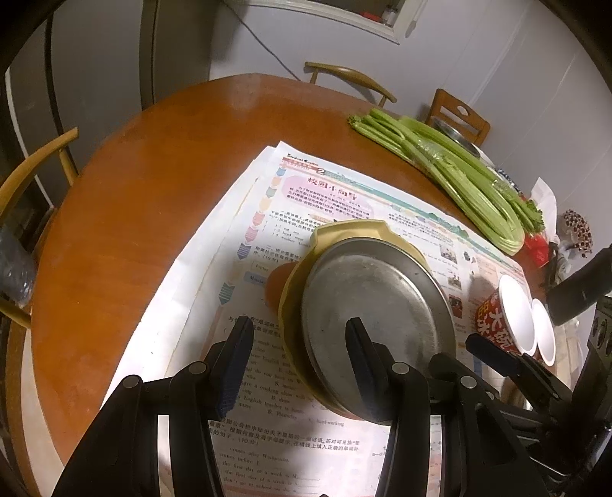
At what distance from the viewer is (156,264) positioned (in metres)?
0.166

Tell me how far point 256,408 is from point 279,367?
34 millimetres

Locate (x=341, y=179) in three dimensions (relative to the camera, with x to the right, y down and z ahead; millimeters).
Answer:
(50, -104, 283)

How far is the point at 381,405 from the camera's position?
0.065 m

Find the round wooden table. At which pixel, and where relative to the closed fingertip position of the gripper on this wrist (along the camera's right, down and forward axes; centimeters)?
(134, 210), offset (-16.3, -8.4, 5.3)

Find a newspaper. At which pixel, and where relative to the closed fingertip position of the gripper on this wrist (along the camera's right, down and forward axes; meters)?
[237,237], offset (-0.055, -0.055, 0.068)

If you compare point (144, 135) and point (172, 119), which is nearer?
point (144, 135)

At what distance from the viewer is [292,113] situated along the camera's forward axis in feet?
1.176

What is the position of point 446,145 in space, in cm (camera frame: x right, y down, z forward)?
(32.1, -25.8, 40.4)

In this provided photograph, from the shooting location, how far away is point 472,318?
0.225 metres

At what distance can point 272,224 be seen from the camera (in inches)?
8.48

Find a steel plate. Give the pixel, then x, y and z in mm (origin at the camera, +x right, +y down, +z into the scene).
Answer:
(377, 317), at (56, 42, 167)

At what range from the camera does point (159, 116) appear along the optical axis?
0.274 meters

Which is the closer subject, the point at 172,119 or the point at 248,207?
the point at 248,207

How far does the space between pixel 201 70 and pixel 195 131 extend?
38.90 inches

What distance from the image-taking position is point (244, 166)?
0.822ft

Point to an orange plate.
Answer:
(277,285)

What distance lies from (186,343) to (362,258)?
0.144 meters

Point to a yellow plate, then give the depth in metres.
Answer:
(344, 233), 0.171 metres

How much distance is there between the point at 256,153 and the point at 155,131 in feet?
0.530

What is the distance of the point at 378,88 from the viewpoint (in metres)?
0.899

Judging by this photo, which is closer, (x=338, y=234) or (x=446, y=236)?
(x=338, y=234)
